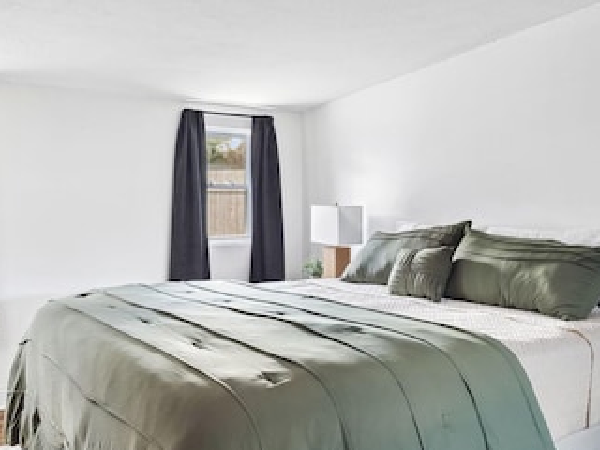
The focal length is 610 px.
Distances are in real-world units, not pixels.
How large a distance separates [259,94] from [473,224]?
2.12 m

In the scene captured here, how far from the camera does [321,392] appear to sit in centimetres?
162

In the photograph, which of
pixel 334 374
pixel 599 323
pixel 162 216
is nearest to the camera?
pixel 334 374

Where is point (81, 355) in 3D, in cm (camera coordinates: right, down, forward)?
(-78, 47, 224)

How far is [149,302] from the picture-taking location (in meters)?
2.87

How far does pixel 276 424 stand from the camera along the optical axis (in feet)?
4.96

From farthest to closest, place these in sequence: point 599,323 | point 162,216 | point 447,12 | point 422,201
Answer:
point 162,216, point 422,201, point 447,12, point 599,323

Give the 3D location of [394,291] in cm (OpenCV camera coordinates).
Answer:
(51, 35, 324)

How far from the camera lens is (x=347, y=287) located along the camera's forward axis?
11.6 ft

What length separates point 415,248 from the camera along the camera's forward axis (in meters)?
3.43

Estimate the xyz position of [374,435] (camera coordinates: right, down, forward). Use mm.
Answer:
(199, 560, 1628)

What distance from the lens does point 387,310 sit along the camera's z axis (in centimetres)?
279

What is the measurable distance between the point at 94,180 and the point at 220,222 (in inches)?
44.7

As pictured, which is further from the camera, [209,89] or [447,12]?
[209,89]

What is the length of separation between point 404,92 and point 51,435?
3.18 metres

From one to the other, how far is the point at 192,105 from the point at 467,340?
12.2 ft

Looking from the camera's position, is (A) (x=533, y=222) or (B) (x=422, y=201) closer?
(A) (x=533, y=222)

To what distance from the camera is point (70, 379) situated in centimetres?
222

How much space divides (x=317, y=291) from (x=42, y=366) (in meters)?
1.45

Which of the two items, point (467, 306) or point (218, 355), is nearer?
point (218, 355)

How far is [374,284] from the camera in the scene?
3.62 m

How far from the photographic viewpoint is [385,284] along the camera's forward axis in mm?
3571

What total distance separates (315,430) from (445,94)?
117 inches
